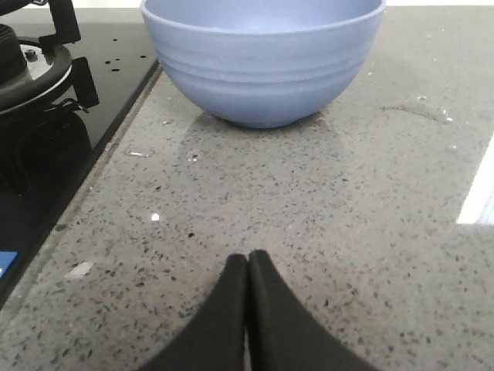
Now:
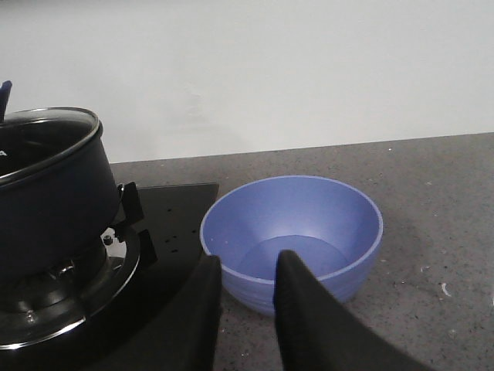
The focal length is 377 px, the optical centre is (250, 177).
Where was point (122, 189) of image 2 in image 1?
out of view
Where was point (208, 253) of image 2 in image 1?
[149, 19]
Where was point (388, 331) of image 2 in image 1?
[374, 146]
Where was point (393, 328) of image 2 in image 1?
[380, 143]
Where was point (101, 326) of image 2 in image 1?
[5, 126]
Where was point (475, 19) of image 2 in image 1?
out of view
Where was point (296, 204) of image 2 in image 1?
[272, 25]
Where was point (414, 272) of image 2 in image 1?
[408, 100]
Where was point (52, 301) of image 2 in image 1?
out of view
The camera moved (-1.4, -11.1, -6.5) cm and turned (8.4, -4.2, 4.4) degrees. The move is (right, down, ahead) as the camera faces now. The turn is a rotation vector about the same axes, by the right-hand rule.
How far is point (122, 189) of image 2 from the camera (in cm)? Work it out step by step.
Same point in image 1: out of view, so can't triangulate
Depth ≈ 41.3 cm
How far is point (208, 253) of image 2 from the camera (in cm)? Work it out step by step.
Same point in image 1: (149, 19)
Lens distortion: small
With the camera's turn undone = (149, 19) rotated by (-8.4, 4.2, -4.4) degrees = (173, 89)
Shift in y = 89 - 253 = -164 px
Pixels from centre = 89 - 177 = -88 px
Depth = (focal length × move down - pixels from centre × move ahead) / shift = (377 × (-11.1) - (-88) × (-6.5)) / (-164) = (-4184.7 - 572) / (-164) = -4756.7 / (-164) = 29.0 cm
